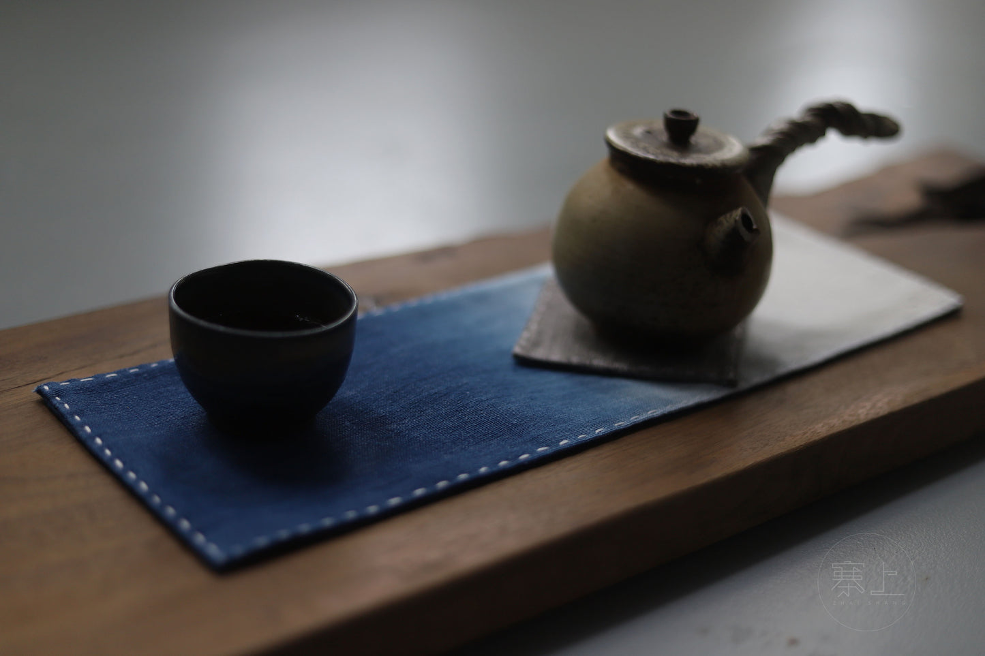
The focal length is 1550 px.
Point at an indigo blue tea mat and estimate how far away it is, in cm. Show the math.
Position in the image: (450, 405)
Endpoints: (112, 474), (953, 295)
Size in pixels = sqrt((953 - 112)**2 + (474 - 295)**2) = 860 px
True size ~ 34.8 cm
Depth = focal length * true size / size in pixels = 1550 * 34.8 / 860 = 62.7 cm
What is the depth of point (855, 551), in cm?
63.3
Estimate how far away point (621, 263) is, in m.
0.658
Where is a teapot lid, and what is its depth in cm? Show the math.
Position in the image: (674, 148)
Endpoints: (606, 141), (748, 154)
Size in pixels = sqrt((748 - 606)**2 + (154 - 141)**2) = 143 px
True size ~ 6.0 cm
Depth = focal length * true size / size in pixels = 1550 * 6.0 / 143 = 65.0 cm
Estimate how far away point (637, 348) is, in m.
0.693
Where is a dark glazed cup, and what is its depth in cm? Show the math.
Position in the image: (261, 342)
Endpoints: (172, 345), (354, 339)
Size in pixels = sqrt((354 - 172)**2 + (345 - 339)**2) = 182 px
True size ~ 6.9 cm
Depth = focal length * true size / size in pixels = 1550 * 6.9 / 182 = 58.8 cm
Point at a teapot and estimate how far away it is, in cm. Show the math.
Position in the image: (682, 223)
Endpoints: (572, 302), (850, 104)
Size in pixels = sqrt((850 - 572)**2 + (302 - 104)**2) = 341 px
True size ~ 14.5 cm
Depth = focal length * true size / size in pixels = 1550 * 14.5 / 341 = 65.9 cm
